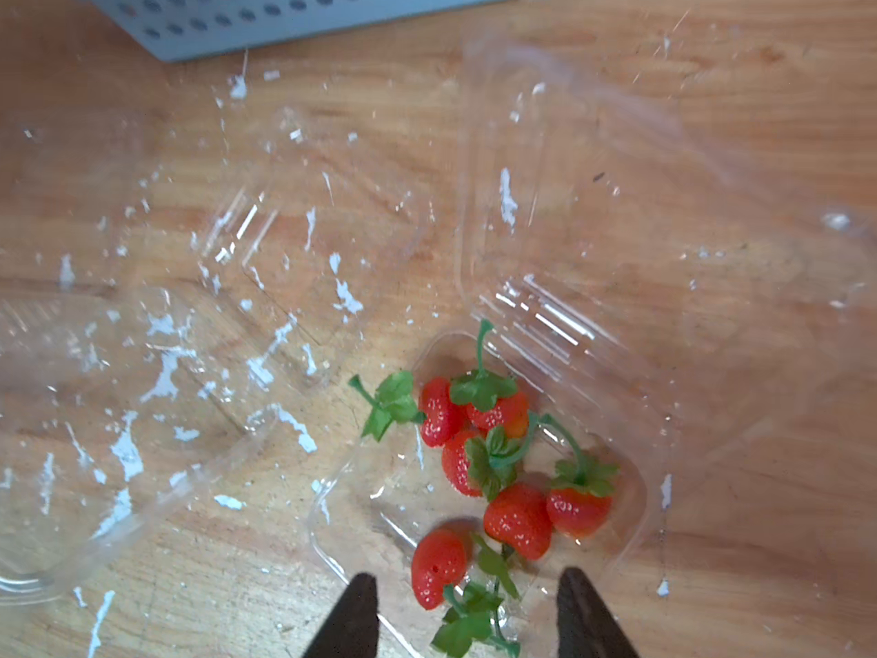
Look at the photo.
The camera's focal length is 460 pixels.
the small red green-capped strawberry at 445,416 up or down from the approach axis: Down.
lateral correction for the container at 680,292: Right.
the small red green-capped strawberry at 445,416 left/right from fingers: Left 1.2cm.
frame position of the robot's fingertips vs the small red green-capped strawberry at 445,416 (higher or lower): Lower.
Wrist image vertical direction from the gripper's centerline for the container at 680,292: Up.
